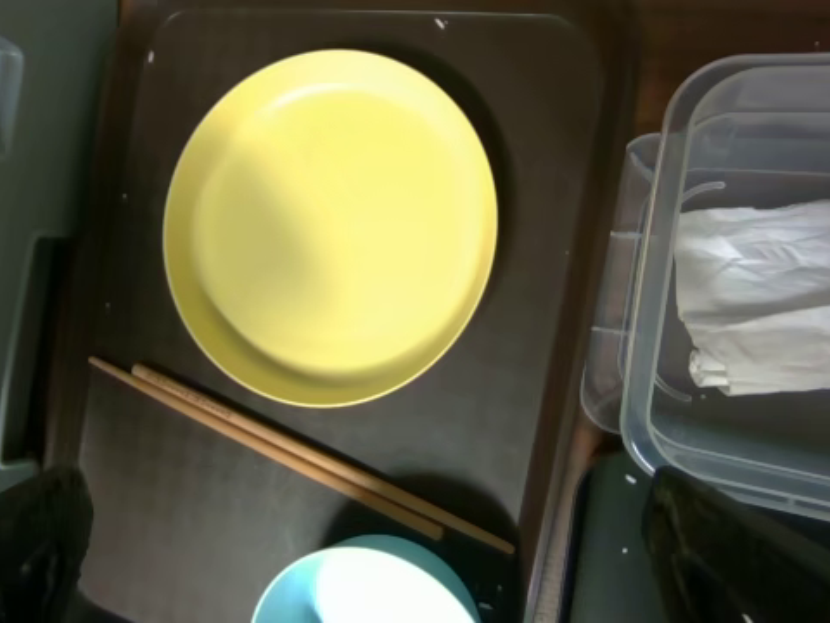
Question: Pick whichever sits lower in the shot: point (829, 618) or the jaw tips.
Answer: Point (829, 618)

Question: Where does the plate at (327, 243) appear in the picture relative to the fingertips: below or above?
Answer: Above

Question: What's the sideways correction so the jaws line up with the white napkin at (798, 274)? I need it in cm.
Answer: right: 18.3

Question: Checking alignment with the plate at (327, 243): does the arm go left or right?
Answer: left

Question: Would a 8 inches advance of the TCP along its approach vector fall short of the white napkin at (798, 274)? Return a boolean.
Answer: False

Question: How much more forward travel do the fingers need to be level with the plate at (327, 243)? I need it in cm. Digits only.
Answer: 22.5

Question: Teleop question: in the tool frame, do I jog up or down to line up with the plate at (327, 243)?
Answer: down

